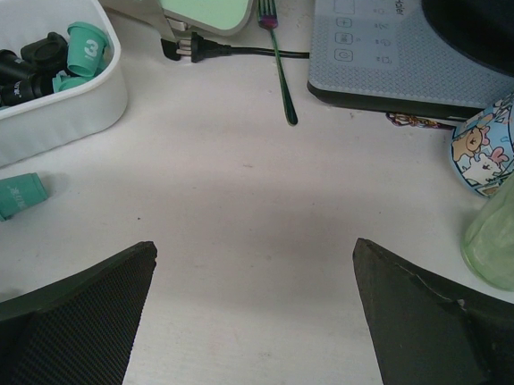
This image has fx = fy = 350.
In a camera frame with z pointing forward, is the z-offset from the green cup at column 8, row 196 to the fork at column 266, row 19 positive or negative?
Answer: positive
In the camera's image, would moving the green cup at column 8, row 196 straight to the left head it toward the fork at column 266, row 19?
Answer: no
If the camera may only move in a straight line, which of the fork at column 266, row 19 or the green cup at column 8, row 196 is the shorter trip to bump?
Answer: the green cup
